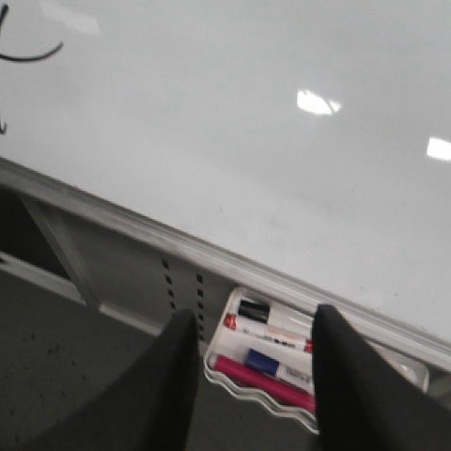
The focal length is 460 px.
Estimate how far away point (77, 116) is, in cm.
31.2
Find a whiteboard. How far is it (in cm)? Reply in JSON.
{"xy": [263, 127], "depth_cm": 28.9}
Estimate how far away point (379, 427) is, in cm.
6.6
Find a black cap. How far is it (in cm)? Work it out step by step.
Pixel: (257, 312)
Edge pixels: (238, 307), (268, 314)
Apparent size = sqrt((268 - 238)**2 + (314 - 307)**2) = 31 px
Actual size ~ 3.0 cm
Distance = focal length * actual size / apparent size = 460 * 3.0 / 31 = 44.5 cm
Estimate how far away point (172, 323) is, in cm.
10.2
